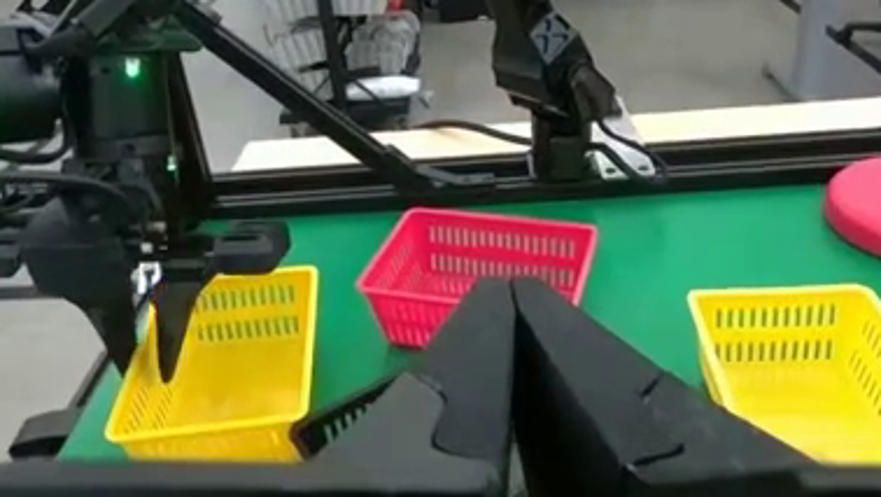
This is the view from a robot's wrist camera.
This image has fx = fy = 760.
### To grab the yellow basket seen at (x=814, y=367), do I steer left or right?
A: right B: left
A

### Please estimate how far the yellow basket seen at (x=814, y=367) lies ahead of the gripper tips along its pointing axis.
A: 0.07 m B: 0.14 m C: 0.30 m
C

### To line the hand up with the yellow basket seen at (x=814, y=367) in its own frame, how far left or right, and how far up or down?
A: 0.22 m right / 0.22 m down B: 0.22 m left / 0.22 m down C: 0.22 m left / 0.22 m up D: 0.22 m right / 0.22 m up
A

